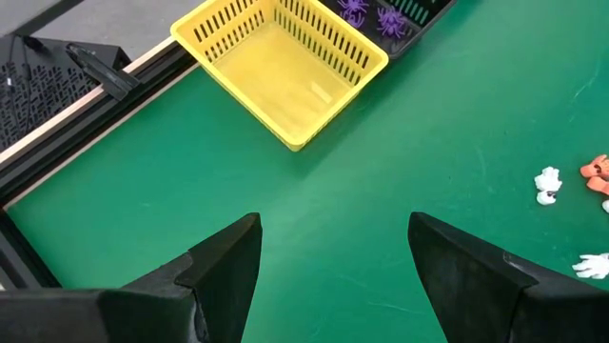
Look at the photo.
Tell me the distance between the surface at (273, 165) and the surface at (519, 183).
8.8 inches
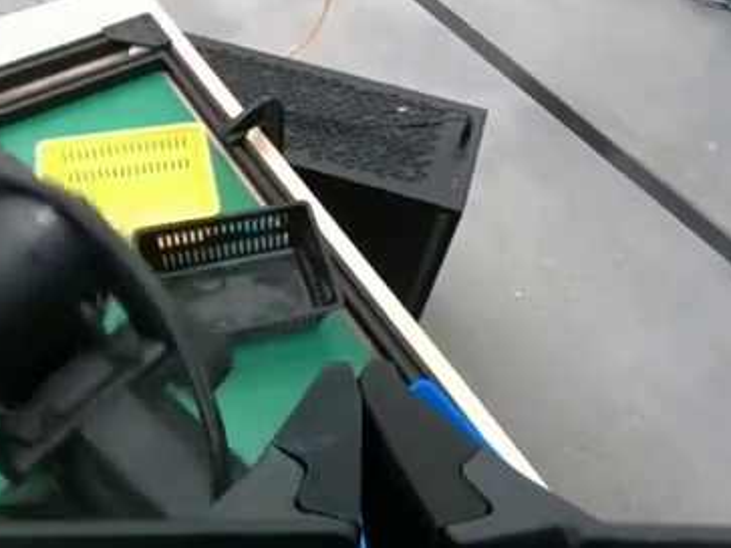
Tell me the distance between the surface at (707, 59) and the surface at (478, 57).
29.2 inches
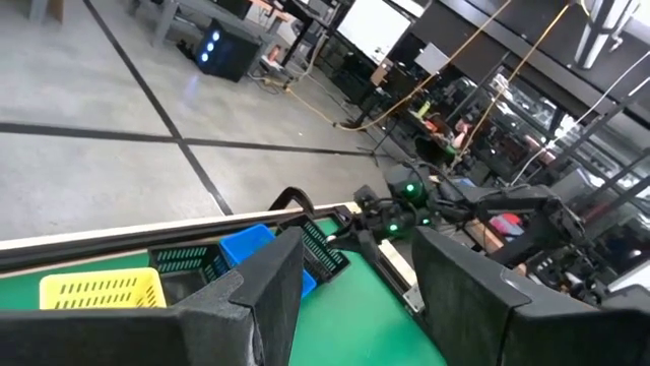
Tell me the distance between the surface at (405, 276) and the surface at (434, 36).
152.8 inches
